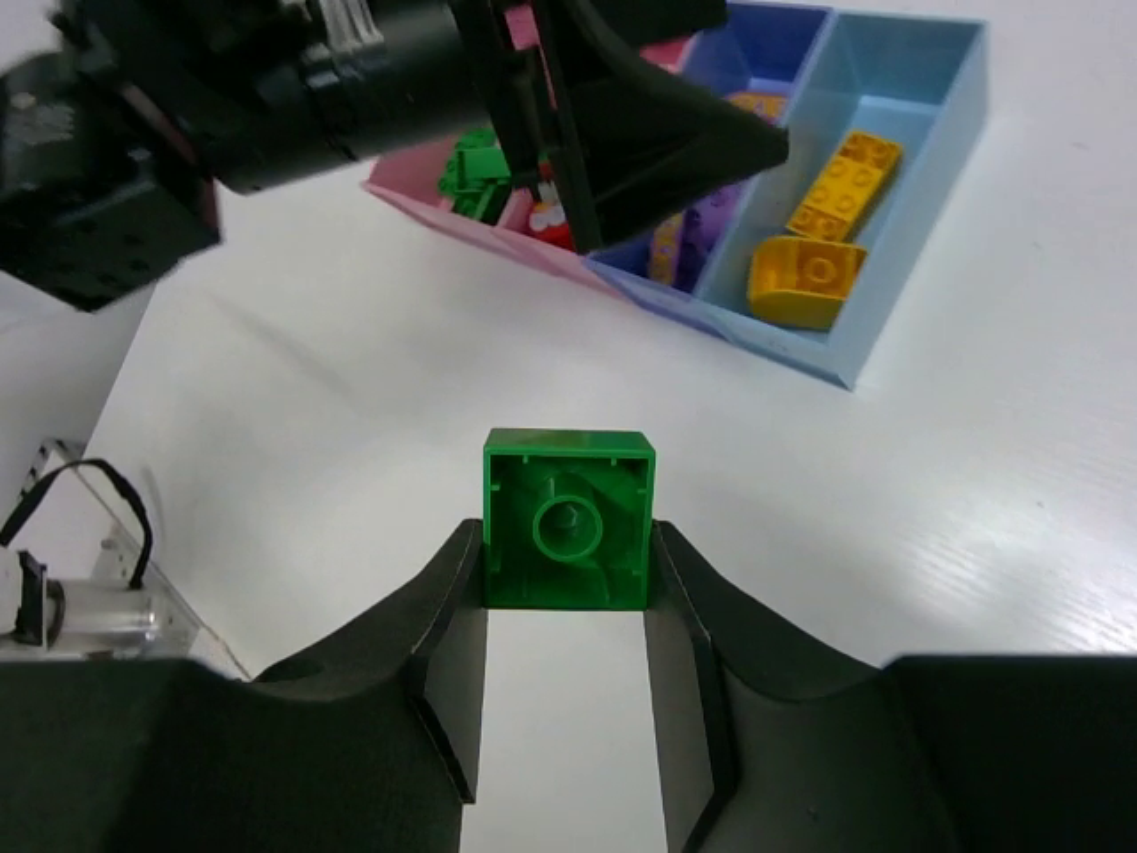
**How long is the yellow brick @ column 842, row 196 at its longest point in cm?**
Roughly 6.5cm.

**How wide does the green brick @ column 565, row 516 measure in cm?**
Roughly 3.1cm.

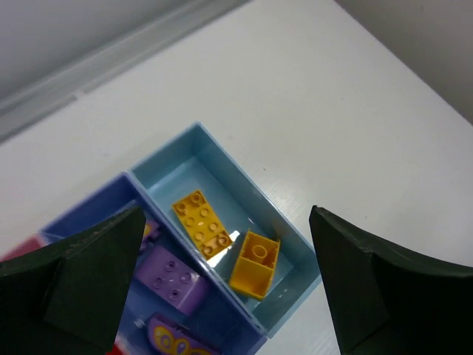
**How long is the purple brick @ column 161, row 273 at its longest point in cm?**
Roughly 5.9cm.

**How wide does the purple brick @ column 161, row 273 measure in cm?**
Roughly 3.1cm.

